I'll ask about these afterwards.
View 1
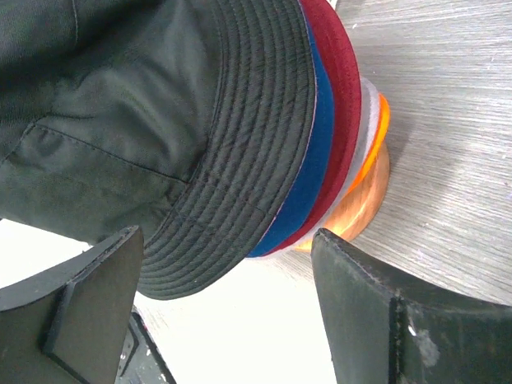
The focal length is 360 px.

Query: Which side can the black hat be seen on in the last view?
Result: Left.
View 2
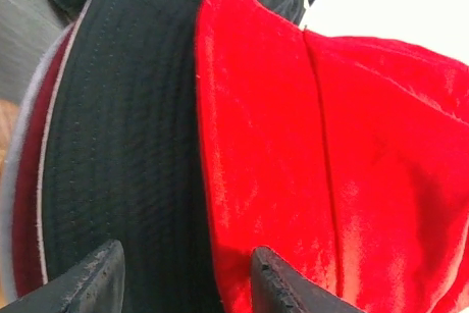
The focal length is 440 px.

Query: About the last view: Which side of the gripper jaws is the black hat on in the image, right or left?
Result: Left.
